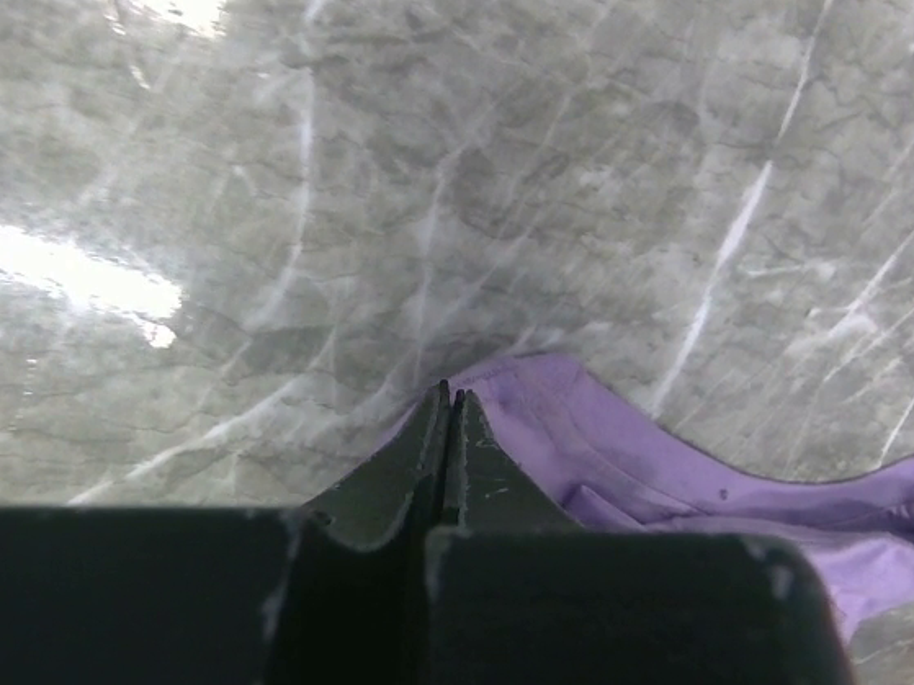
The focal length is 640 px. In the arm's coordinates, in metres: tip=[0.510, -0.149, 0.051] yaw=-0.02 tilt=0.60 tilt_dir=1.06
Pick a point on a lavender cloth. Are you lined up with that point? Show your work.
Lavender cloth: pixel (893, 535)
Spot straight below the gripper: (425, 350)
Offset right in the image: about 0.180 m
Offset up in the image: about -0.091 m
Image right, in the arm's axes = (cos(yaw), sin(yaw)) = (cos(-0.02), sin(-0.02)) = (1.000, -0.020)
Image up, in the arm's axes = (-sin(yaw), cos(yaw)) = (0.020, 1.000)
Move = offset right * image right + offset up * image up = 0.180 * (1.000, -0.020) + (-0.091) * (0.020, 1.000) = (0.178, -0.095) m
Target = tip + move = (0.510, -0.149) + (0.178, -0.095) = (0.688, -0.244) m
Length of the move = sqrt(0.178^2 + (-0.095)^2) = 0.202 m
Lined up (within 0.02 m)? 0.202 >= 0.02, so no
